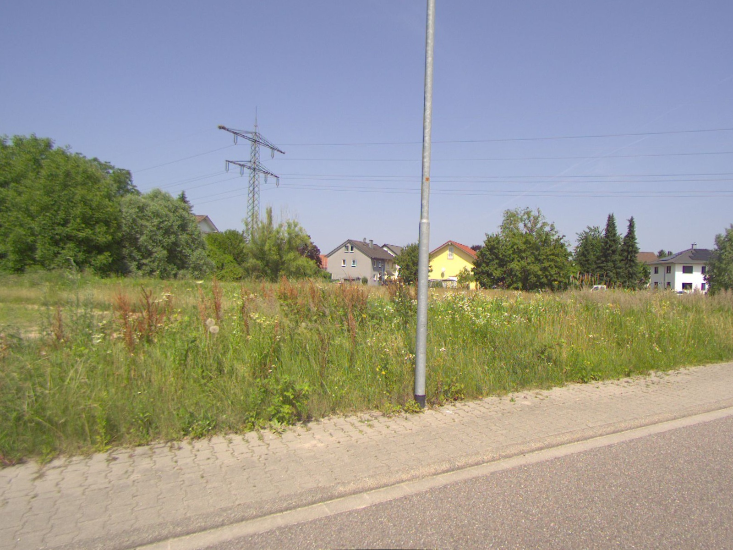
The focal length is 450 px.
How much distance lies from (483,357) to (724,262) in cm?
5399

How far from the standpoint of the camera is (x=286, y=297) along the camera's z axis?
6.63 meters

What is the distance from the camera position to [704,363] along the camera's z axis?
7.16 meters

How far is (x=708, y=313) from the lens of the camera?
901 centimetres

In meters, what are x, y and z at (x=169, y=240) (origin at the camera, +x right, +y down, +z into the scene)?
(-17.44, -2.89, 41.03)

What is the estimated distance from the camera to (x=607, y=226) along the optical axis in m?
73.1

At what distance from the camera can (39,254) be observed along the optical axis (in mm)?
31542

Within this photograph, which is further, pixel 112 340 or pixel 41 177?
pixel 41 177

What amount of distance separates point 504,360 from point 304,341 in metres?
2.68

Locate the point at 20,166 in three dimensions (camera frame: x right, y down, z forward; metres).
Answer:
(-25.44, -7.71, 34.63)

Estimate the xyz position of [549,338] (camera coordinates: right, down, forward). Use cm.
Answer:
(280, 93, 677)

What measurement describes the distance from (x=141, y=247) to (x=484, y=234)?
144 feet

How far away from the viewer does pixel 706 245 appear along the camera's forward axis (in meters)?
51.1

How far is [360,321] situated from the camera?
23.7 ft

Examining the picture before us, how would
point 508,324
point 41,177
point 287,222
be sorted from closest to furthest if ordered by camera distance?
1. point 508,324
2. point 41,177
3. point 287,222

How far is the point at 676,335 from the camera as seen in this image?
8002 mm

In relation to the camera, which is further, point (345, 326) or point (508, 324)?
point (508, 324)

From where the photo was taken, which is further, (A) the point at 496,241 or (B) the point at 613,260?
(B) the point at 613,260

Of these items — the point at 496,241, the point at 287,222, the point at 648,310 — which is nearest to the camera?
the point at 648,310

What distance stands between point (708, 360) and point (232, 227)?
215ft

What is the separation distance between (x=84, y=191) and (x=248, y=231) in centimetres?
2964

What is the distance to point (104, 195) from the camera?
3890 centimetres

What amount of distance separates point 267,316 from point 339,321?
177cm
